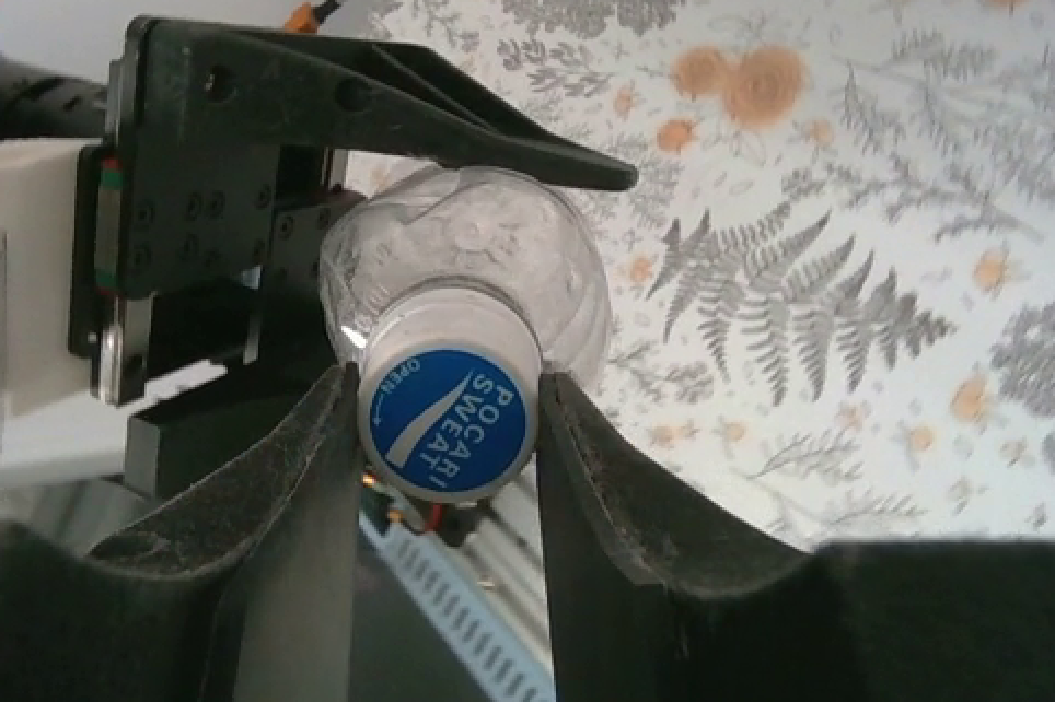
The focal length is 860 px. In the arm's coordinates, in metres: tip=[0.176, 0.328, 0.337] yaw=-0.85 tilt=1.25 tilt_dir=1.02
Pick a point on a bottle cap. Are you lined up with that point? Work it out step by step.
Bottle cap: at (451, 364)
Going straight down, the gripper lands at: (453, 384)
Gap right in the picture ≈ 0.012 m
Gap up in the picture ≈ 0.000 m
Picture right, in the arm's axes = (cos(yaw), sin(yaw)) = (cos(-0.85), sin(-0.85)) = (0.660, -0.751)
Picture up, in the arm's axes = (-sin(yaw), cos(yaw)) = (0.751, 0.660)
Move = gap right * picture right + gap up * picture up = 0.012 * (0.660, -0.751) + 0.000 * (0.751, 0.660) = (0.008, -0.009) m
New position = tip + move = (0.176, 0.328) + (0.008, -0.009) = (0.184, 0.319) m
Length of the move = sqrt(0.008^2 + (-0.009)^2) = 0.012 m
Lined up (within 0.02 m)? 0.012 < 0.02, so yes
